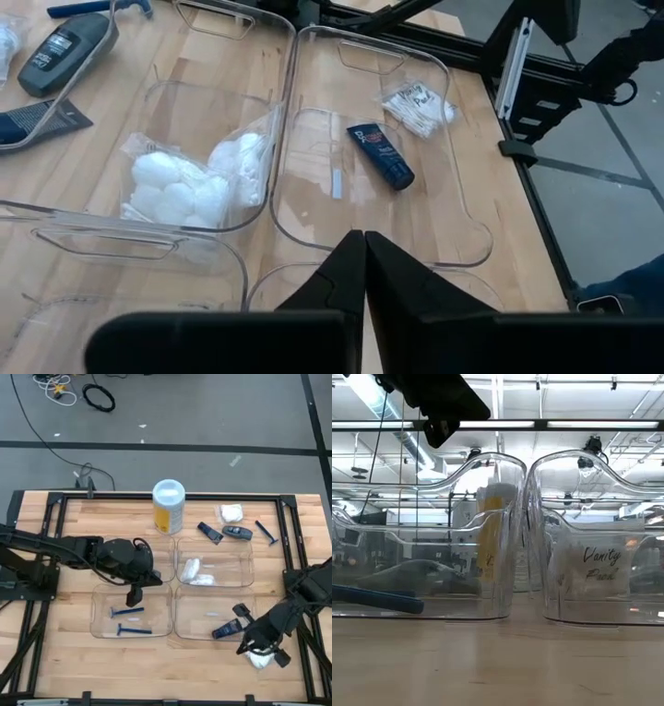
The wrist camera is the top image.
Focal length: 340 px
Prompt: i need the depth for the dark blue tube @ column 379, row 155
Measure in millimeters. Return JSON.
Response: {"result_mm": 392}

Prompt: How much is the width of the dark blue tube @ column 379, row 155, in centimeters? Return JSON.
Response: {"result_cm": 4}

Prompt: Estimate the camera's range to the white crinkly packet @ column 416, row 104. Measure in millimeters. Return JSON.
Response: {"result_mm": 462}

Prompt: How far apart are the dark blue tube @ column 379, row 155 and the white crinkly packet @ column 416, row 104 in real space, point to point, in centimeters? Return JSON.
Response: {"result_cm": 12}

